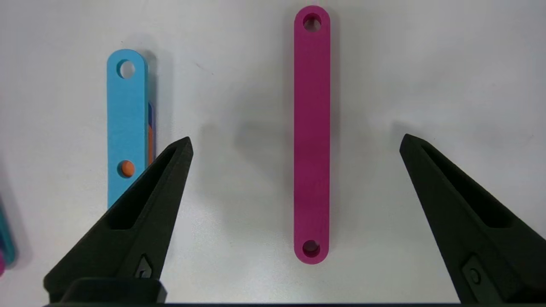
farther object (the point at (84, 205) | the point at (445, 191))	point at (84, 205)
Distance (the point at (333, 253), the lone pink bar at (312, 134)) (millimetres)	64
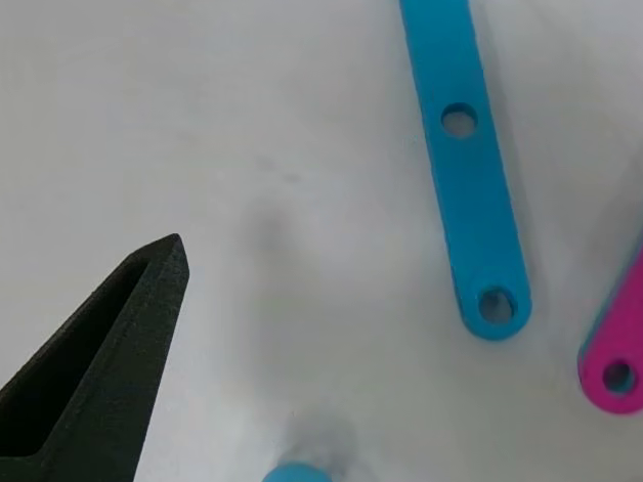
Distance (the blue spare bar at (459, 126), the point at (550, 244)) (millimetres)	40
